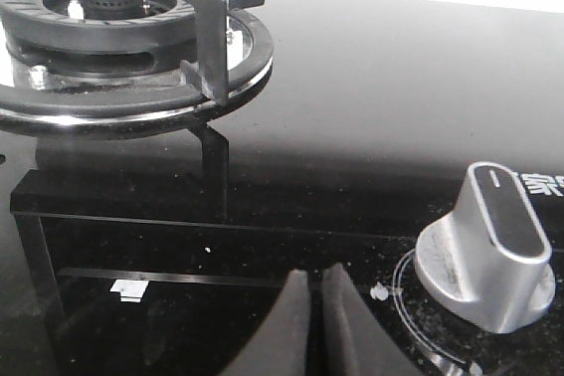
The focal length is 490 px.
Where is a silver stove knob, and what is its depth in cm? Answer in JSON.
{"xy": [482, 257], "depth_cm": 14.3}
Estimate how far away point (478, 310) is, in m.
0.15
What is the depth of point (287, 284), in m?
0.10
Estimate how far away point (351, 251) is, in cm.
18.7
